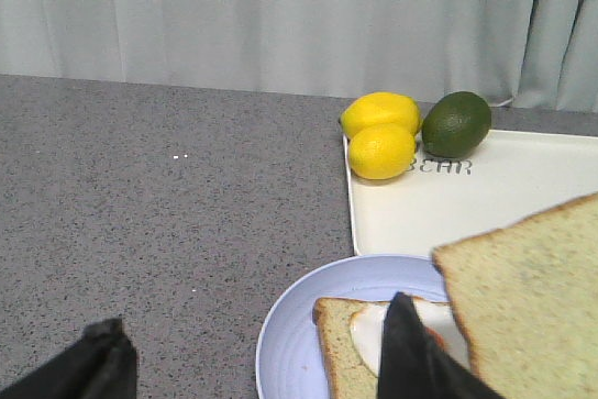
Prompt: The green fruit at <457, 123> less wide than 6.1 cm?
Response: nope

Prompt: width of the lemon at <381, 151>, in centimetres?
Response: about 6.6 cm

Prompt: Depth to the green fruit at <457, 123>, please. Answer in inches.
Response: about 22.6 in

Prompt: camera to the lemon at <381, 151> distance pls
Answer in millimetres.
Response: about 539 mm

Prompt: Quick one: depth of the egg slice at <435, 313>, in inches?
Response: about 15.2 in

